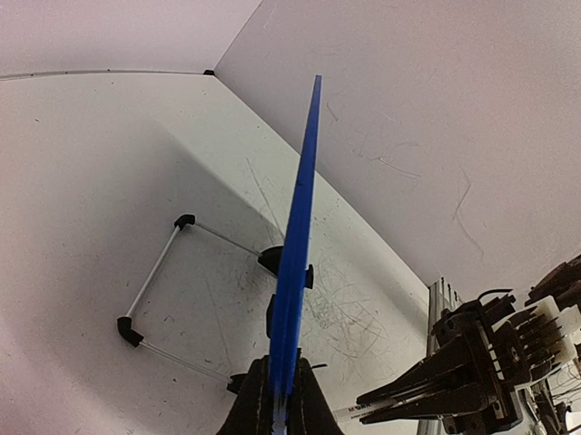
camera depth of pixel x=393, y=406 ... 16.7 centimetres
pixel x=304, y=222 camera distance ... 8.3 centimetres
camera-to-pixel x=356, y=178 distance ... 65.5 centimetres
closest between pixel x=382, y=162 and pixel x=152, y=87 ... pixel x=152, y=87
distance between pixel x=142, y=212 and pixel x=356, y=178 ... 47.5 centimetres
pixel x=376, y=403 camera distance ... 16.9 centimetres
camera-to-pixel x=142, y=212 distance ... 29.9 centimetres
